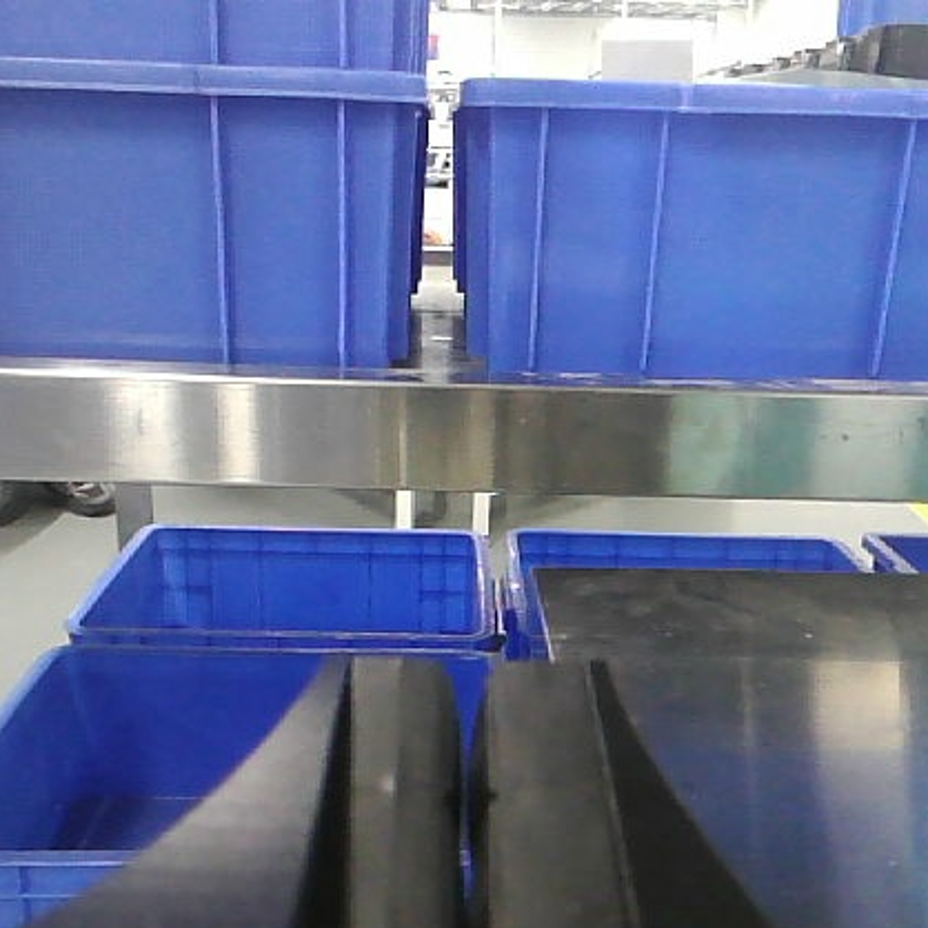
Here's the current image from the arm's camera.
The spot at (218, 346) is 0.120 metres above the table.
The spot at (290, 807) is 0.187 metres above the table.
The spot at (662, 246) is 0.172 metres above the table.
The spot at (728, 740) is 0.000 metres above the table.
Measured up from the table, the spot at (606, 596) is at 0.000 metres.
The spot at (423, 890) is 0.180 metres above the table.
